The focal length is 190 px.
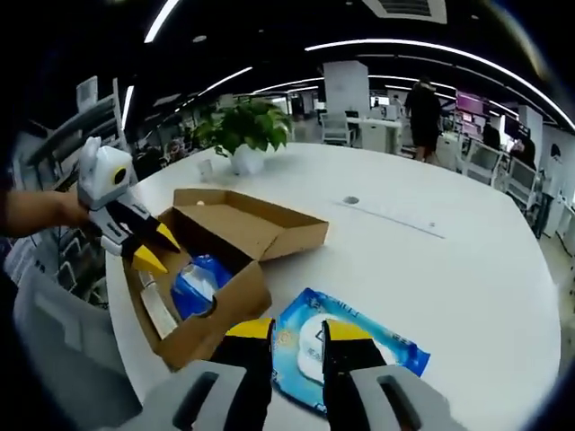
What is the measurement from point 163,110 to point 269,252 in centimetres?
679.5

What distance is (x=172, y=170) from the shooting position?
1.16 meters

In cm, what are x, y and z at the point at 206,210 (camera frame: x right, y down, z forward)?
(-18.9, -4.2, 37.0)

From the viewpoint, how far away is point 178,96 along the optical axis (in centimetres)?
394.6

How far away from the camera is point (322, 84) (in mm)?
4450

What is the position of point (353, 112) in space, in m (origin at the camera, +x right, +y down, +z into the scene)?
(1.596, -3.257, 4.341)

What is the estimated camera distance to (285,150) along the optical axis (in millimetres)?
1006

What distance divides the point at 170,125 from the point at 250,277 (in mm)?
6672

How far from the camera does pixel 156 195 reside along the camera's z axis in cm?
73.6

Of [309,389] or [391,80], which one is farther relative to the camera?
[391,80]

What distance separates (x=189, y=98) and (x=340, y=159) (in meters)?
6.37

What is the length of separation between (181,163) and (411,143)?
2931 millimetres

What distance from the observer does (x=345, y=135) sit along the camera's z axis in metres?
2.83

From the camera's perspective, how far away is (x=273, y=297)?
10.36 inches

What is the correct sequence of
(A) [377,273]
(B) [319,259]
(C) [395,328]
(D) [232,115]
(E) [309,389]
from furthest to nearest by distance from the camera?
(D) [232,115] > (B) [319,259] > (A) [377,273] > (C) [395,328] > (E) [309,389]

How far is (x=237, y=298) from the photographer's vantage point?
7.51 inches

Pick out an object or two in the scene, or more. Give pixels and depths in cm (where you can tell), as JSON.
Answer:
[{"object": "white table", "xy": [466, 287]}, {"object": "wipes pack", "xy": [293, 338], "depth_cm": 17.7}]

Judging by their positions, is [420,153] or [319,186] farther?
[420,153]
